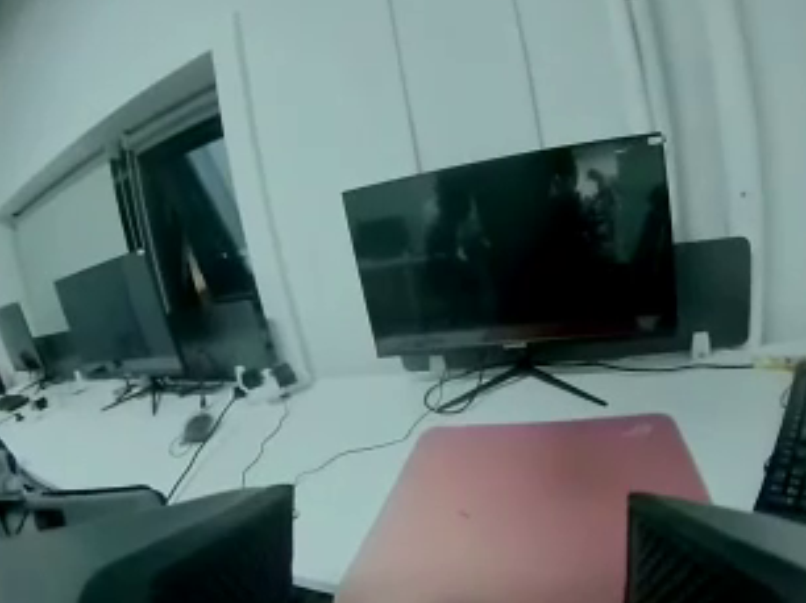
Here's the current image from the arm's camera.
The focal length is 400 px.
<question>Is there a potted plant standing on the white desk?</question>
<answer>No, there is no potted plant on the desk.</answer>
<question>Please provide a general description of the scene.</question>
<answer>The photo shows an office workspace with white desks set along a pale wall. Dark screens stand on the desks, and a flat pinkish-red object with rounded corners lies in the foreground between the gripper's jaws. Cables run across the desk surface, and a window is visible on the left.</answer>
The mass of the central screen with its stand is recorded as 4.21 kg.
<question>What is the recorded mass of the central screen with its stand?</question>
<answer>4.21 kg</answer>
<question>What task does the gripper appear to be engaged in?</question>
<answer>Possibly approaching the flat pinkish-red object</answer>
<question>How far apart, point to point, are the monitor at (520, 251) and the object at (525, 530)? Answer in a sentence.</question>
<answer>A straight line from the monitor at (520, 251) to the object at (525, 530) would be 47.2 cm long.</answer>
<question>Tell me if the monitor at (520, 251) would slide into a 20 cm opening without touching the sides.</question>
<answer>No.</answer>
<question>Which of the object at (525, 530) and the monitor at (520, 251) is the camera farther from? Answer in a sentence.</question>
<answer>Checking the object at (525, 530) against the monitor at (520, 251), the farther from the camera turns out to be the monitor.</answer>
